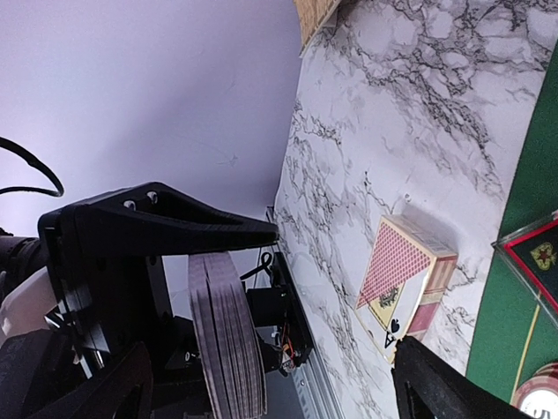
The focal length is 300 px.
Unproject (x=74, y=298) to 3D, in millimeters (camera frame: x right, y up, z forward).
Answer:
(-88, -39, 107)

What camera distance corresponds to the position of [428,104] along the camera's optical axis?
0.19 meters

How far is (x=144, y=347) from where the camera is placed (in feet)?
0.29

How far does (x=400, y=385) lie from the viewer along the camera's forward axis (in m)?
0.09

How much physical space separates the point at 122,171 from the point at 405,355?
0.56 metres

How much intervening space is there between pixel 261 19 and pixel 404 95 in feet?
1.04

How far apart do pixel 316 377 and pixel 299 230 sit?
0.692ft

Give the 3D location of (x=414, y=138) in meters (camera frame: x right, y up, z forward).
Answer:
(0.100, 0.051, 0.204)

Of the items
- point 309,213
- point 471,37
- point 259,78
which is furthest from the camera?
point 259,78

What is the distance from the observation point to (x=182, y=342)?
15.8 cm

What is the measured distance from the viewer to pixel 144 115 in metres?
0.47

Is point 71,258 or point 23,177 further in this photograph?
point 23,177

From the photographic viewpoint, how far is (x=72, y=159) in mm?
476

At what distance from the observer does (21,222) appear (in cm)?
51.5

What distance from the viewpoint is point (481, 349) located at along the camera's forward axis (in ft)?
0.44

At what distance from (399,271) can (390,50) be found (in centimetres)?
18.1

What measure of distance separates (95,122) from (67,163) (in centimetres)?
10.8

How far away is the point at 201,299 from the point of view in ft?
0.28

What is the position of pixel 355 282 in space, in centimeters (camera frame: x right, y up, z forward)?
(7.5, -7.1, 28.3)

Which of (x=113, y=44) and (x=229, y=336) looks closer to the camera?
(x=229, y=336)

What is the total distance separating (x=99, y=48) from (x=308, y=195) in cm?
40.6

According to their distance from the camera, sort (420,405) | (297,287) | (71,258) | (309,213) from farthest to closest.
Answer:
(297,287)
(309,213)
(71,258)
(420,405)
